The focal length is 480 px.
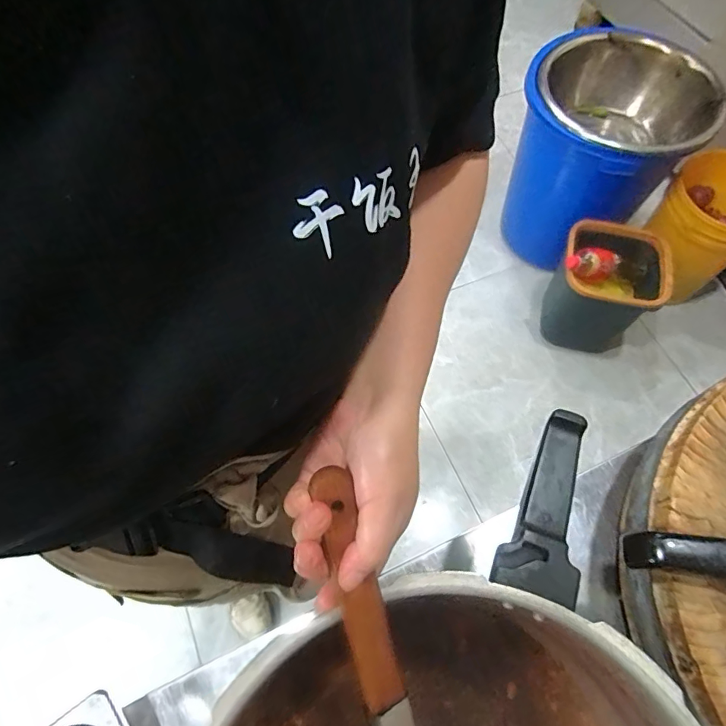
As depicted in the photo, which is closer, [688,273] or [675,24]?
[688,273]

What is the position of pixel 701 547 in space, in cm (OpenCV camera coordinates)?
(25.9, 14.2, 35.2)

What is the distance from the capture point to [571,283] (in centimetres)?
125.1

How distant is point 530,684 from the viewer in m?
0.394

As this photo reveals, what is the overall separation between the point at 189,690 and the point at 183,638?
79.7 cm

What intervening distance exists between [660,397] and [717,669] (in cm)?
120.3

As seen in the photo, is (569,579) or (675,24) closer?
(569,579)

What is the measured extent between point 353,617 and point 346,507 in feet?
0.234

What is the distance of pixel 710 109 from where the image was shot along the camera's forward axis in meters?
1.159

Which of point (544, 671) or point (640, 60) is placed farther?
point (640, 60)

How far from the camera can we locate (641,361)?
1.447 m

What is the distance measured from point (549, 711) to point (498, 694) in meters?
0.043

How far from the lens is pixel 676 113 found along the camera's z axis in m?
1.241

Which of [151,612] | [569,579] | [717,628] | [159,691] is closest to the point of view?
[569,579]

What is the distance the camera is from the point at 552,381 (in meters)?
1.391

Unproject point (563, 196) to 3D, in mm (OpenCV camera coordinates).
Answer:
(543, -444, 1322)

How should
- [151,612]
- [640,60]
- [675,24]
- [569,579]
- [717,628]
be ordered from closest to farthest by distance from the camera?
[569,579], [717,628], [151,612], [640,60], [675,24]

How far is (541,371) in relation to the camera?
1411mm

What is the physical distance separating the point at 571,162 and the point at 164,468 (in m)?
1.335

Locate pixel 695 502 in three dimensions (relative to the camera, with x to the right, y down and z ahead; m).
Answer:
(0.291, 0.124, 0.406)

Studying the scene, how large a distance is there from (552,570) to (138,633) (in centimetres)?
108.5

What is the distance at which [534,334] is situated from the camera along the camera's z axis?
58.78 inches

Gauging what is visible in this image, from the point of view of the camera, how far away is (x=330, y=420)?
0.294 m
